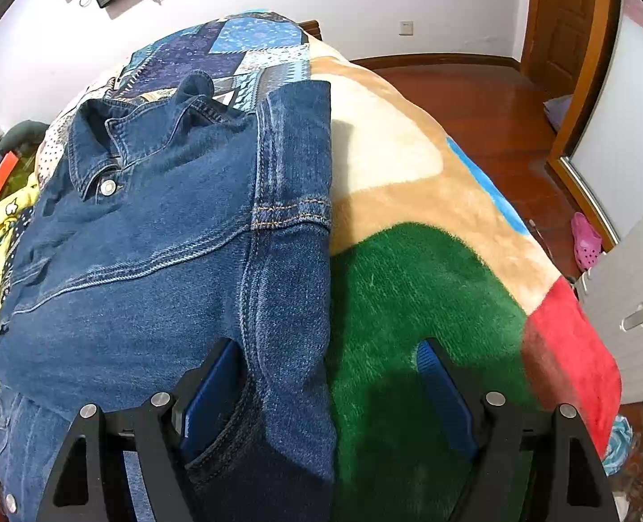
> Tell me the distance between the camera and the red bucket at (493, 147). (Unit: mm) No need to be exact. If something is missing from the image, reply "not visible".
not visible
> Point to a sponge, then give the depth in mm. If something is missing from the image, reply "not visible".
not visible
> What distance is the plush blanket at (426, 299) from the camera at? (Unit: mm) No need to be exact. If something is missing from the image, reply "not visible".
112 millimeters.
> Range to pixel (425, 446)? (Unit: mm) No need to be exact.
84 millimeters.
